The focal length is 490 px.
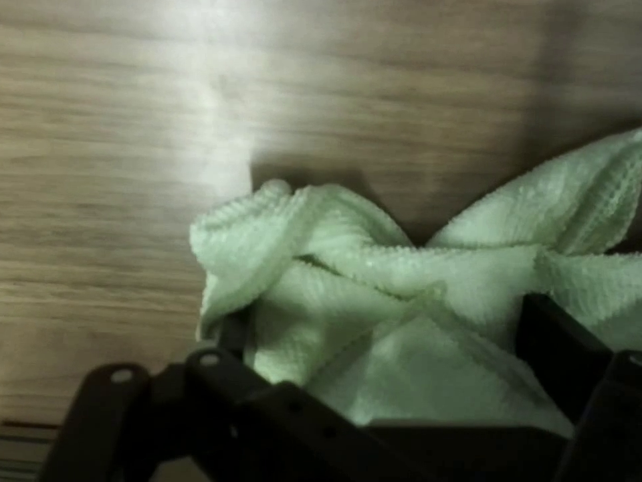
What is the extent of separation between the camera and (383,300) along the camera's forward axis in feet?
0.509

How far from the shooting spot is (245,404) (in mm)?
91

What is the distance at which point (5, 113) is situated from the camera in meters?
0.165

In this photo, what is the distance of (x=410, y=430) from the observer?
0.095 m

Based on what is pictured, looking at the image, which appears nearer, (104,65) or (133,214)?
(104,65)

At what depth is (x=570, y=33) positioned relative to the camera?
13.9 cm

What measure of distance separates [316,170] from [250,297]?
0.155ft

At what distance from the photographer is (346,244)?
0.508 ft

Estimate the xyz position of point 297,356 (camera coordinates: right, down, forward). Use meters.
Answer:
(-0.007, 0.037, 0.155)

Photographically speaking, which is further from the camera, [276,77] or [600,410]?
[276,77]

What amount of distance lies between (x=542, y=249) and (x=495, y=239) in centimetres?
1.4

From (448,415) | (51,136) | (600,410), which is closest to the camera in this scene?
(600,410)

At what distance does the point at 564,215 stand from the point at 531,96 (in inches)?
1.43

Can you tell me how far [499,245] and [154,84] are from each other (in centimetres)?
12.0

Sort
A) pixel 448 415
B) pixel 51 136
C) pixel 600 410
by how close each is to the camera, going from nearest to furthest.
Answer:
pixel 600 410 → pixel 448 415 → pixel 51 136

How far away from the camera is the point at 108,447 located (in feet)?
0.276

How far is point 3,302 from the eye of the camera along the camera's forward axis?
20.0 cm

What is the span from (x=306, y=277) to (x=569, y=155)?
0.281 ft

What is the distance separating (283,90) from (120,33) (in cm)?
5.4

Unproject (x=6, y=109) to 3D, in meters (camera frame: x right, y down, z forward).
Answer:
(-0.109, -0.045, 0.164)

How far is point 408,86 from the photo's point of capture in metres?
0.149

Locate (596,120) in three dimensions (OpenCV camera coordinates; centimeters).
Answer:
(8.0, -3.5, 14.8)

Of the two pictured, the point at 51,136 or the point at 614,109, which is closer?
the point at 614,109
